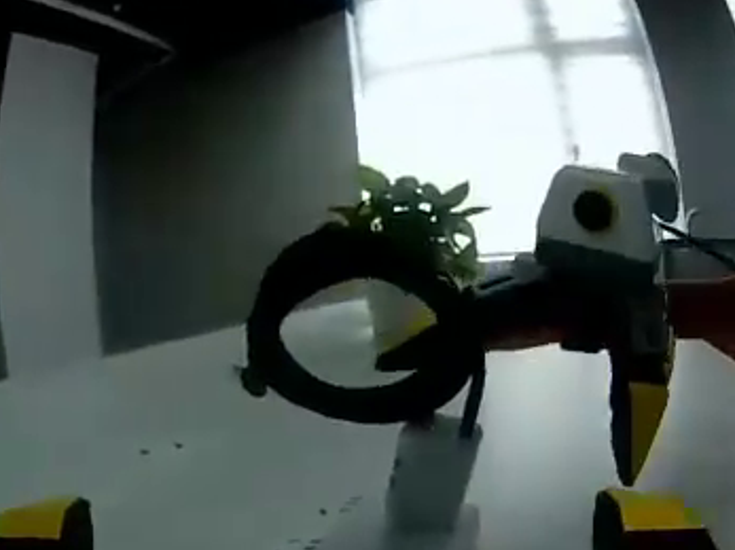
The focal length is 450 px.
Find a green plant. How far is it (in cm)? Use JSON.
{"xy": [422, 216], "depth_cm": 88.1}
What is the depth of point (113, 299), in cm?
348.6
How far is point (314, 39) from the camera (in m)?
2.470
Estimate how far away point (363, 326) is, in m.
1.116
